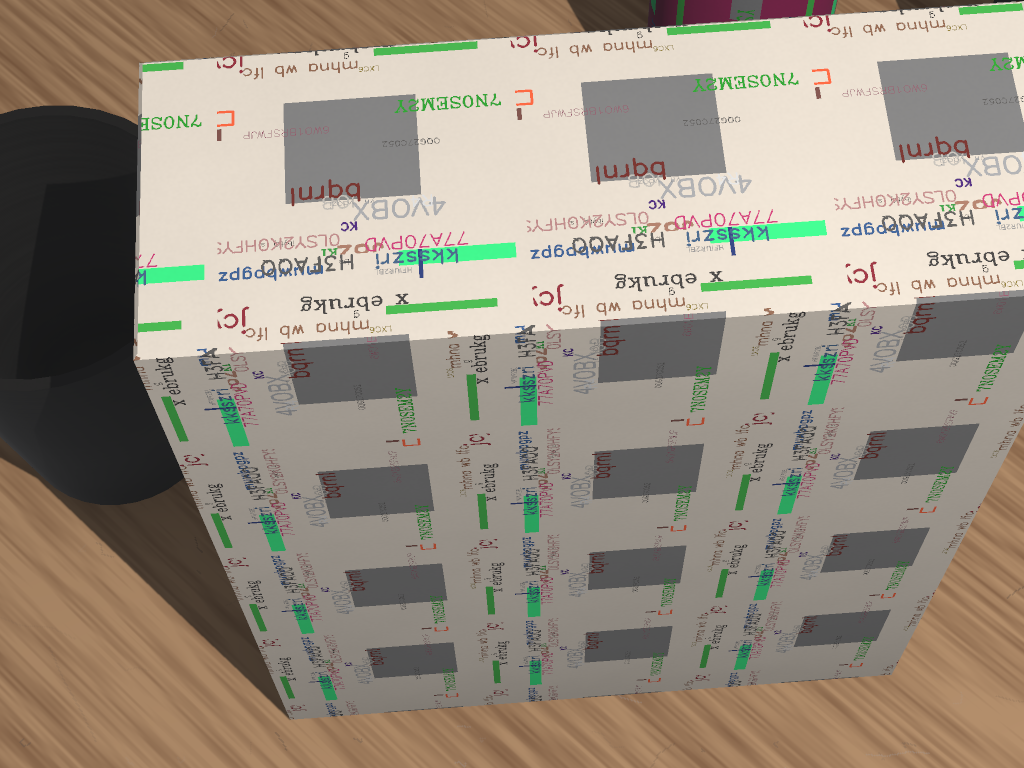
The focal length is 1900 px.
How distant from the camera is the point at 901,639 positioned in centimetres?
47.8

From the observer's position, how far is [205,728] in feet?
1.650

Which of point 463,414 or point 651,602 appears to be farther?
point 651,602

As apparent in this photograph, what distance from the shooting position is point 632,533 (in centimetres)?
40.0

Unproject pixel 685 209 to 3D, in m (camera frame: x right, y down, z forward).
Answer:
(0.030, -0.030, 0.325)

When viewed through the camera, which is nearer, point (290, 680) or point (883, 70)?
point (883, 70)

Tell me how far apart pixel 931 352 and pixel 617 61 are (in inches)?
2.99

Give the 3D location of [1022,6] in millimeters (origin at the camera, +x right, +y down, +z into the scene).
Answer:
(92, -68, 342)

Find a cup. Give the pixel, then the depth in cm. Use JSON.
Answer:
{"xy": [74, 307], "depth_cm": 53.7}

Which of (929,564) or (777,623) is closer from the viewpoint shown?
(929,564)

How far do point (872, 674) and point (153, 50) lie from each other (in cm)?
29.5

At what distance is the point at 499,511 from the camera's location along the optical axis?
38.4cm

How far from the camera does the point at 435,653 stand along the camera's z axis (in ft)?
1.516

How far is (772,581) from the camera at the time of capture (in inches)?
17.05

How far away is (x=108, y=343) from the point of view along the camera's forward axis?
1.805ft

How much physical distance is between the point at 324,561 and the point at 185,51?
0.830ft

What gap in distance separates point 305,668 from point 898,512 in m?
0.153

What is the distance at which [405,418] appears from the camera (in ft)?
1.122
